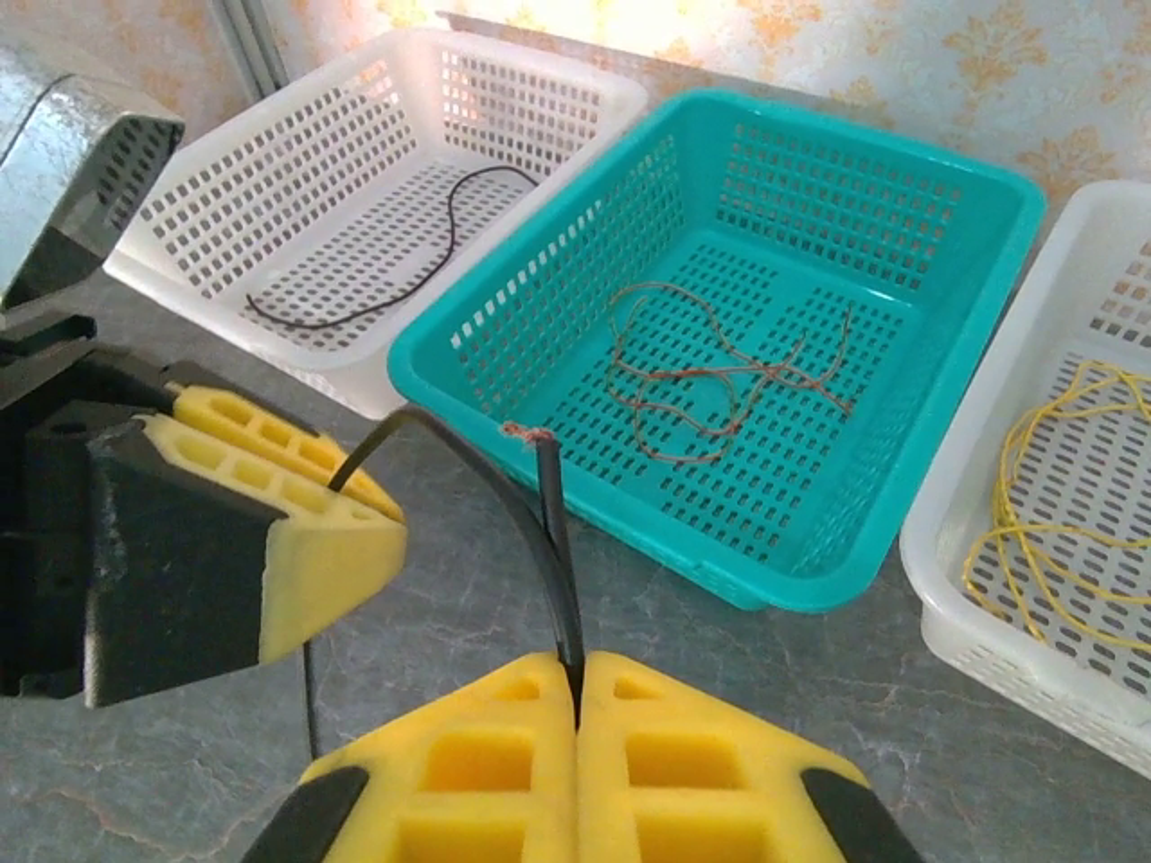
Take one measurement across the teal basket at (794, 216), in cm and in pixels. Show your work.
True size ≈ 26.0 cm
Opposite edges: (533, 218), (947, 425)
Size in the image = √((947 - 533)² + (425 - 218)²) = 463 px
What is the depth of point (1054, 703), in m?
0.305
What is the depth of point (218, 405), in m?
0.174
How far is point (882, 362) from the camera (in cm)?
48.5
